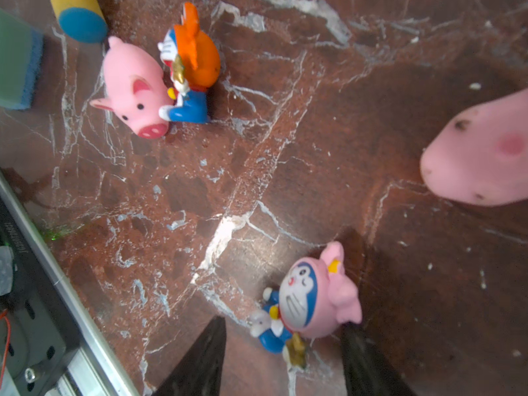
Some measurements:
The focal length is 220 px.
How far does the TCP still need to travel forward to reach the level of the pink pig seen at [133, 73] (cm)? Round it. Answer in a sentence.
The axial distance from the jaws to the pink pig seen at [133, 73] is 7 centimetres.

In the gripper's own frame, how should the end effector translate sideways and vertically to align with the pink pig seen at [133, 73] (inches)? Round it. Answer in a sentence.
Aligning the claw with the pink pig seen at [133, 73] in the tool frame takes 3 inches left and 4 inches up.

